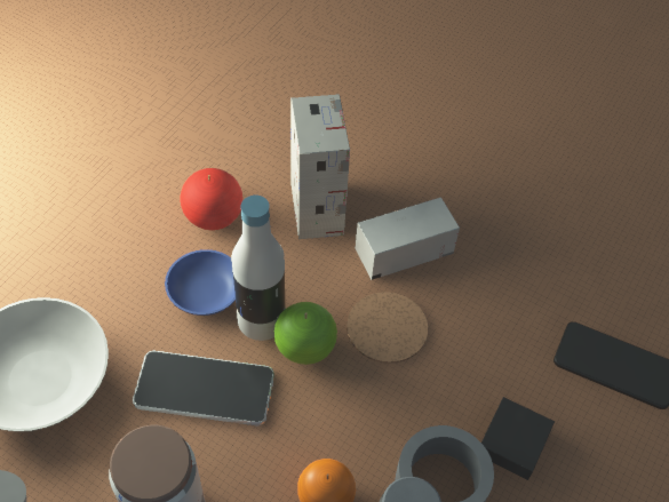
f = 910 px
Question: Compute the norm of the vector from the phone @ (618, 365) to the box @ (517, 437). [inches]
Answer: 6.9 inches

Question: What distance separates the box @ (517, 437) from the camera? [inches]
Answer: 40.9 inches

Question: Looking at this photo, would you say the phone @ (618, 365) is nearer to the camera than point (554, 188)? Reply YES or NO.
Answer: YES

